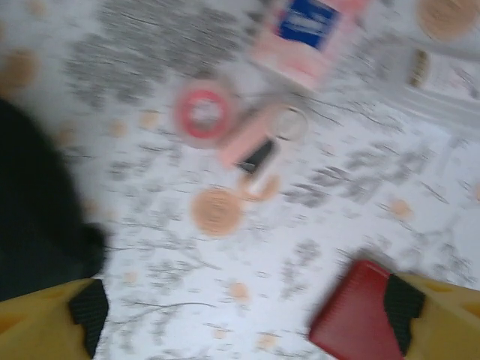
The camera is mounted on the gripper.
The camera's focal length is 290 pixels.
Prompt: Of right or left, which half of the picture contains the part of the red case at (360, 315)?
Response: right

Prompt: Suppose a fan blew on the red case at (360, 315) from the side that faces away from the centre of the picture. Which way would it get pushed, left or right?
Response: left

